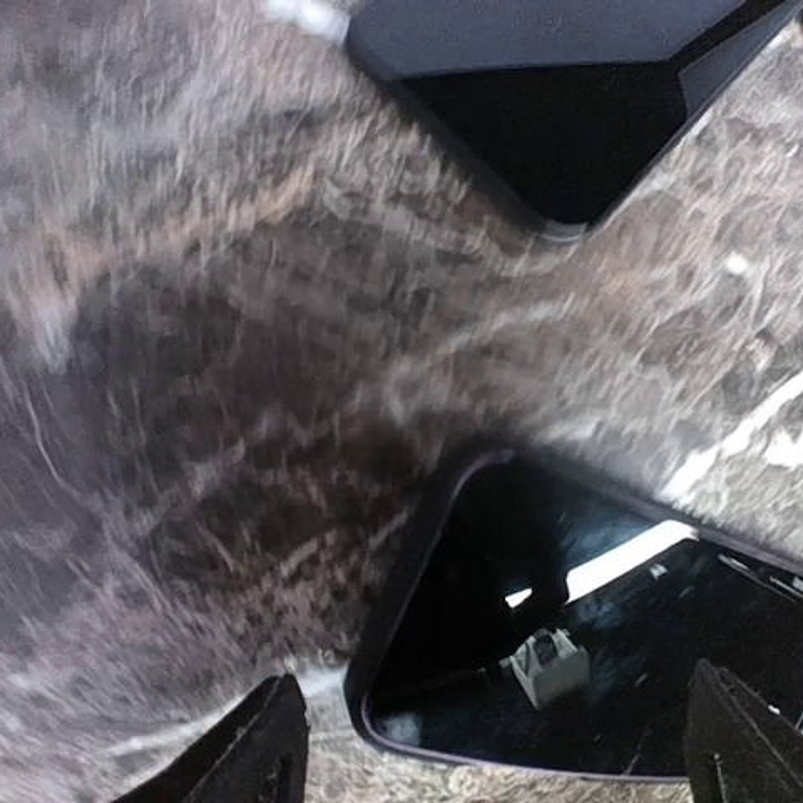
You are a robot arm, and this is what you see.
(1) Is the black phone case near (422, 531) at a distance of less than 2 centimetres from the tips of the gripper fingers? Write 1 for yes and 0 for no.
Solution: 0
